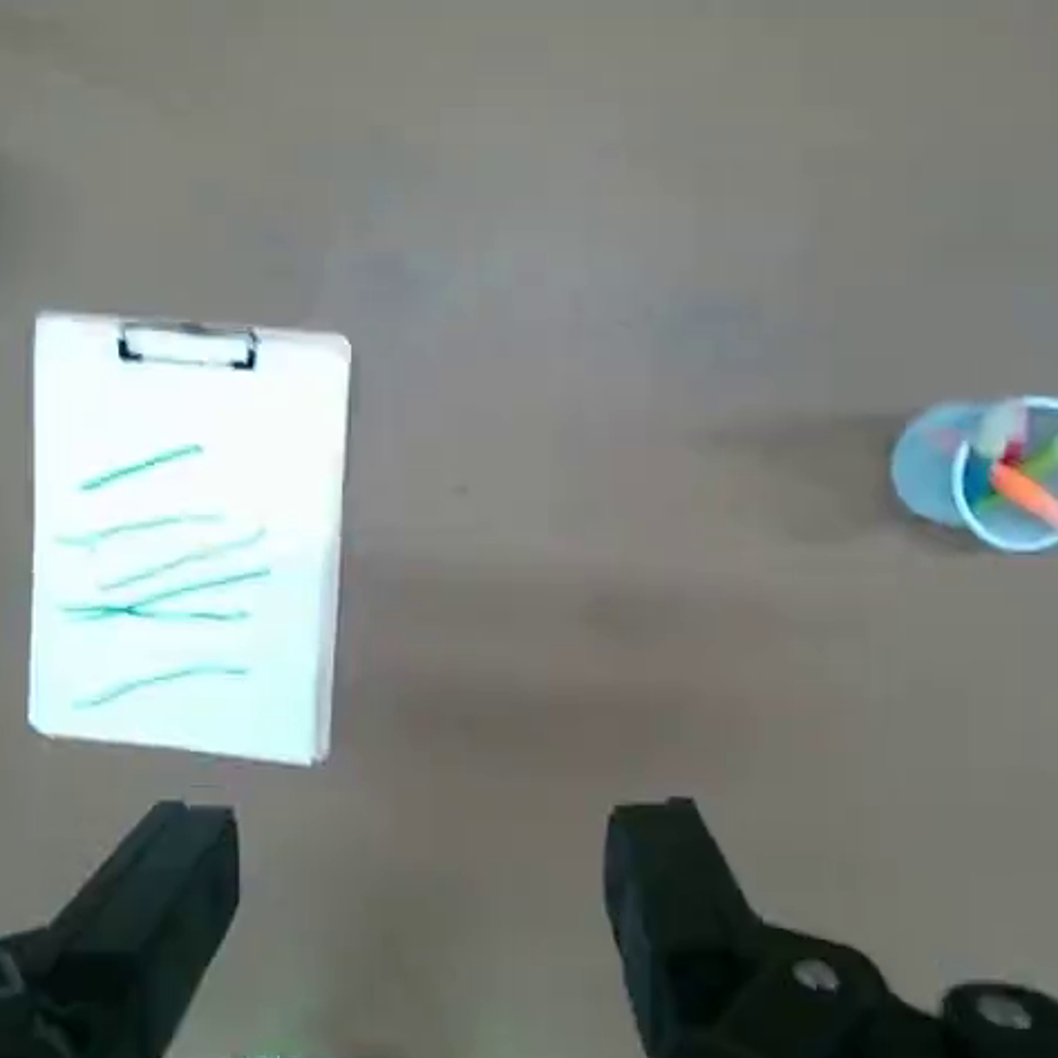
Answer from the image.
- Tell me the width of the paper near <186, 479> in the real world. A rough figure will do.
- It's about 22 cm across.
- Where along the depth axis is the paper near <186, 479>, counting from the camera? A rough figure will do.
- It's 61 cm away.
